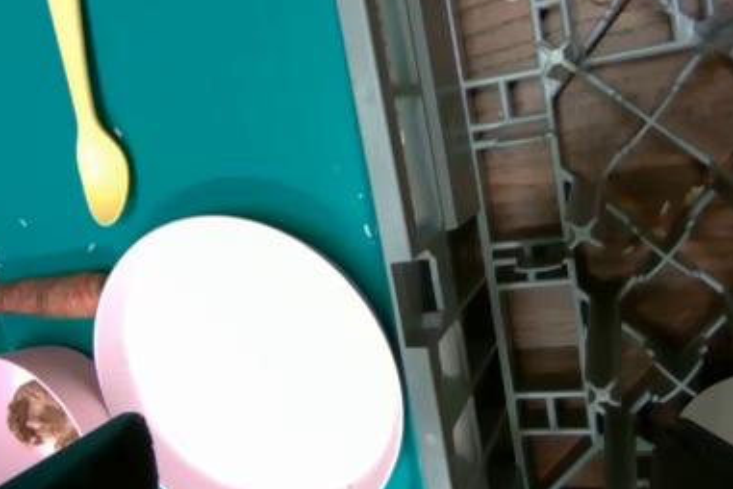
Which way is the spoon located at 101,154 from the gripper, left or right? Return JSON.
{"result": "left"}
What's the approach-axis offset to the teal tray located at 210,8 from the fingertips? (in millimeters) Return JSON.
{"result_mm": 256}
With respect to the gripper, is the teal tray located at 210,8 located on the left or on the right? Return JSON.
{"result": "left"}
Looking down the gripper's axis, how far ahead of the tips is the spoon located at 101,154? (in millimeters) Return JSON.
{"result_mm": 251}
